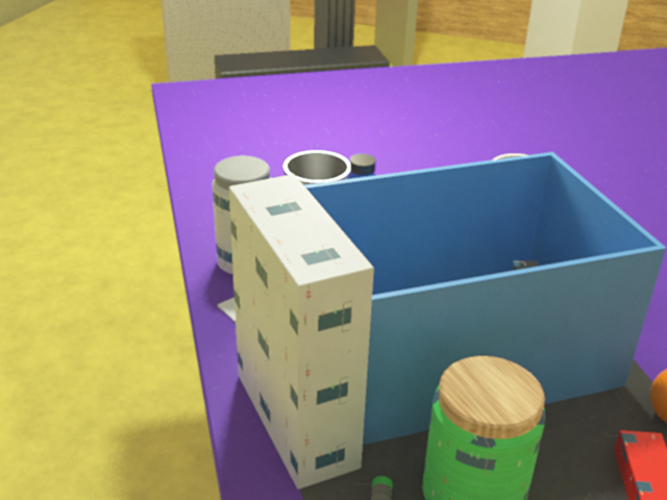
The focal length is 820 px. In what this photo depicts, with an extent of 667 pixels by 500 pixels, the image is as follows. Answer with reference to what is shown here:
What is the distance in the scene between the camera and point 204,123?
4.426 feet

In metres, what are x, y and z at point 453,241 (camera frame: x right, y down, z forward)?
(0.136, -0.010, 0.929)

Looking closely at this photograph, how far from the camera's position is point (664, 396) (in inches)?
30.66

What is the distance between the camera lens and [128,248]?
237.5 centimetres

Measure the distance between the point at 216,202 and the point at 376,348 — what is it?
32.4 cm

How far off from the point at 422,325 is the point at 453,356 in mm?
56

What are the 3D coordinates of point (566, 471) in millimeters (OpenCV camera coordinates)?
(212, 201, 750)

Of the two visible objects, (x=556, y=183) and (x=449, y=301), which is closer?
(x=449, y=301)

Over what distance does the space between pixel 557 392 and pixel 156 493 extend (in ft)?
3.493

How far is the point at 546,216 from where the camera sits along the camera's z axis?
0.933 meters

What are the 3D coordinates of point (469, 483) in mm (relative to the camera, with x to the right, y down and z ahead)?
(108, 186, 655)

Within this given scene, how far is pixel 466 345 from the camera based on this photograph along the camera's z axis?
29.15 inches

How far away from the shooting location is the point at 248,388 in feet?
2.671

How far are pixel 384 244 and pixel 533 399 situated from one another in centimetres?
30.0

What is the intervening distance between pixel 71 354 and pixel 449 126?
3.709ft

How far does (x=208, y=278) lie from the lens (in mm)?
985

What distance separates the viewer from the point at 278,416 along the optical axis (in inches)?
28.74

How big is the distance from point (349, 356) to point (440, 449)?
0.341 feet

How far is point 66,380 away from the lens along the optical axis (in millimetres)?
1907
